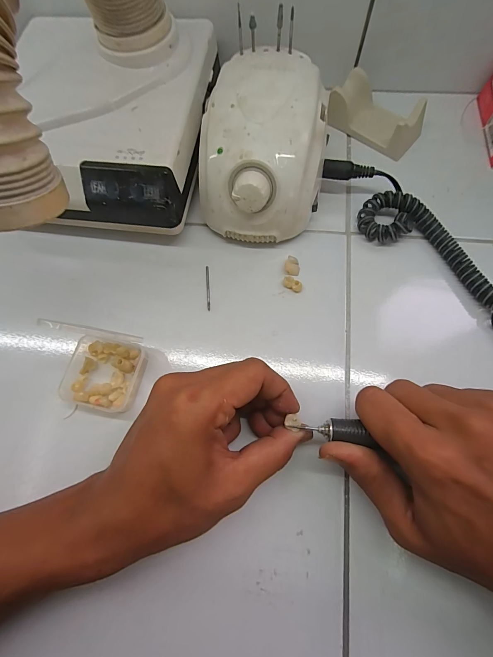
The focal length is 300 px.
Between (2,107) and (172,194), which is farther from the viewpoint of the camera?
(172,194)

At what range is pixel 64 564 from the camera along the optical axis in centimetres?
15.4

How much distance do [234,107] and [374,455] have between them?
0.875 feet

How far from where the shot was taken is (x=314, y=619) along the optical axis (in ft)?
0.624

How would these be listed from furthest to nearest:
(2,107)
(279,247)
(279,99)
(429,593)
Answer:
(279,247), (279,99), (429,593), (2,107)

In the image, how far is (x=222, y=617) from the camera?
193mm

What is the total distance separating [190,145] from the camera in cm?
25.7

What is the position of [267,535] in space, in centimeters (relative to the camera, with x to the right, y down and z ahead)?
(1.4, 14.3, 20.3)

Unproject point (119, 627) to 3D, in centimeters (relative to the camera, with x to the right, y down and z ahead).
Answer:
(-8.0, 18.8, 18.6)

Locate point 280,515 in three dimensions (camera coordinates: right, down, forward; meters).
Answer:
(0.024, 0.131, 0.207)

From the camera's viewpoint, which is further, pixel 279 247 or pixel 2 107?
pixel 279 247

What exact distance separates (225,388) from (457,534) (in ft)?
0.452

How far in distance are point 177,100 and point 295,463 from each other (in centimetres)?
31.1

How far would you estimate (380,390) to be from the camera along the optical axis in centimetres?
19.3

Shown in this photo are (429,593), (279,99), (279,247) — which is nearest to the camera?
(429,593)

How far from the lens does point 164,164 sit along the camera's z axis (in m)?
0.227

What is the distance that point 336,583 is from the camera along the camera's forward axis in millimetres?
195

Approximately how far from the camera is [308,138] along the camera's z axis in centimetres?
22.7

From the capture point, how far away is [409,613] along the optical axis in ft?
0.607

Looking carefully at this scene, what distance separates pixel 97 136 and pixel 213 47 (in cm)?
15.6

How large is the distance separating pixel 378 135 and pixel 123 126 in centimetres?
24.6

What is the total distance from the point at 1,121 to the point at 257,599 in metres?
0.304

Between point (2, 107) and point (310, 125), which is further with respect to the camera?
point (310, 125)
